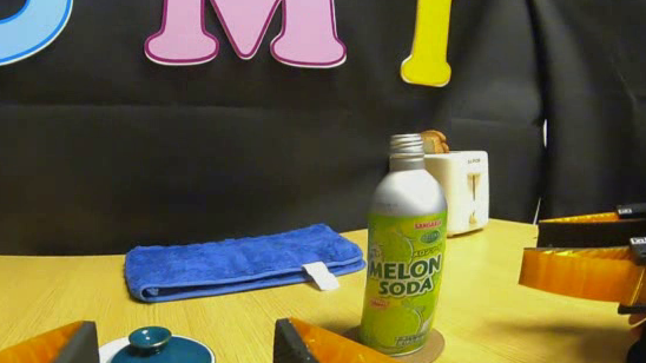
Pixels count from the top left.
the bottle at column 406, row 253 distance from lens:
25.7 centimeters
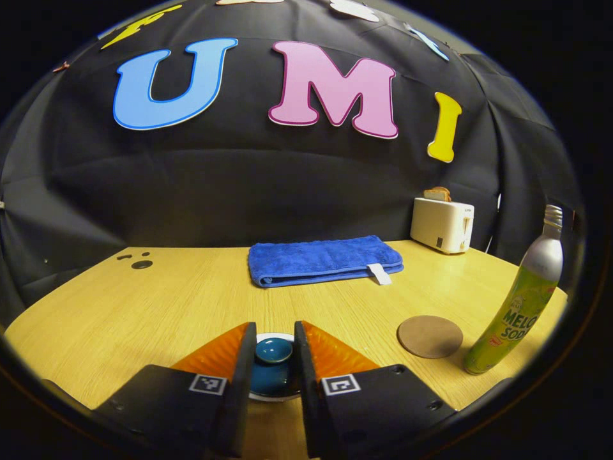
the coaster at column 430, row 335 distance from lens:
18.1 centimeters
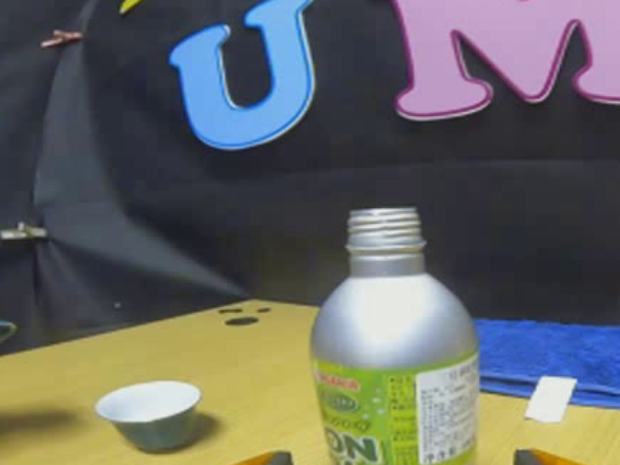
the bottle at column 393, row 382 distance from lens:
13.6 centimeters
